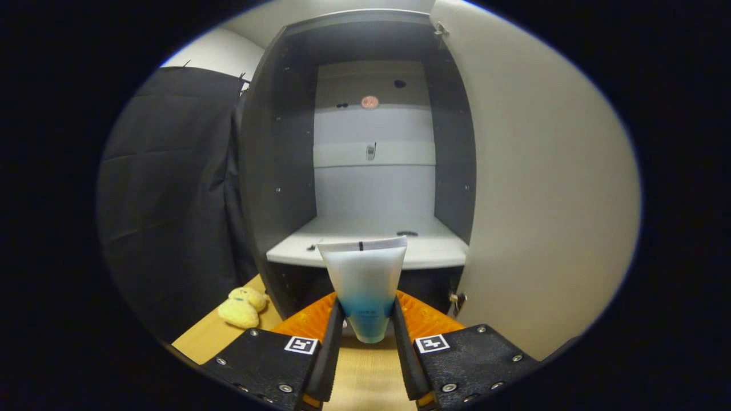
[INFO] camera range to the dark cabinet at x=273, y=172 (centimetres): 30.5
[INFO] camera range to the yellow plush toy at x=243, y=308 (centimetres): 36.3
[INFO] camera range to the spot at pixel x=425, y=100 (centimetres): 43.9
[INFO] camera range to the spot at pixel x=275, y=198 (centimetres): 31.7
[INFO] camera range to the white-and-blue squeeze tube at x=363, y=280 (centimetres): 10.0
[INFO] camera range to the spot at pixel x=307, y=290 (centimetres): 42.1
